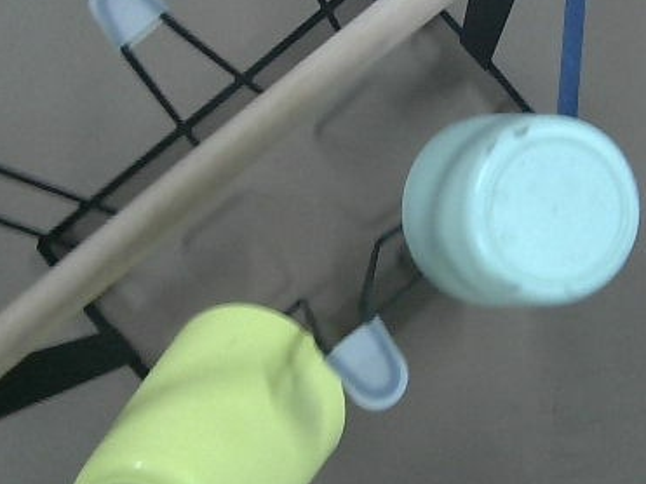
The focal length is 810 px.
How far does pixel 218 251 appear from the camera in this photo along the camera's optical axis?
41.7 centimetres

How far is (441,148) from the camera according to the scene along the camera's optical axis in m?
0.298

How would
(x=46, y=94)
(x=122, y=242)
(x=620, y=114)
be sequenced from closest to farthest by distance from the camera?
1. (x=122, y=242)
2. (x=620, y=114)
3. (x=46, y=94)

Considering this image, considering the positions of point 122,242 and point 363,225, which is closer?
point 122,242

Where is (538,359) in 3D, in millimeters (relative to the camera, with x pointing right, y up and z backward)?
(107, -59, -401)

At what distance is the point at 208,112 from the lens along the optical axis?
1.381 feet

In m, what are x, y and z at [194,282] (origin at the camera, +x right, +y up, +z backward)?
(-0.065, -0.020, -0.418)

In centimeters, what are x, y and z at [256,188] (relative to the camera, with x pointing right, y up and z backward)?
(-3.4, 2.7, -41.6)

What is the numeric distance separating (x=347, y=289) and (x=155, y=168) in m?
0.117

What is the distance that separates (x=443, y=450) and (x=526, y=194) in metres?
0.195

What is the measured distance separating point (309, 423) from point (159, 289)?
0.151 m

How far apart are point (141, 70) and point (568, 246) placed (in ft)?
0.853

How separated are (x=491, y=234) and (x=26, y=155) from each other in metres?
0.275

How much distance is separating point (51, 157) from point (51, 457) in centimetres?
15.1

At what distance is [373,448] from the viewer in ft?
1.343

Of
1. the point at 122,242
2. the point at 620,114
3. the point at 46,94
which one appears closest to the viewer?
the point at 122,242

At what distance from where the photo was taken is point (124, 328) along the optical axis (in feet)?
1.383

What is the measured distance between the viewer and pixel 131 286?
421mm

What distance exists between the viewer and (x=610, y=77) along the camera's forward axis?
39.9 cm

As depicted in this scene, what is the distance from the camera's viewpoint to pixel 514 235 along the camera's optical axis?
0.826ft

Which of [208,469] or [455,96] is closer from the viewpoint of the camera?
[208,469]

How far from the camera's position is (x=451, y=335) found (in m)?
0.406

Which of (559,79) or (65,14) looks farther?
(65,14)
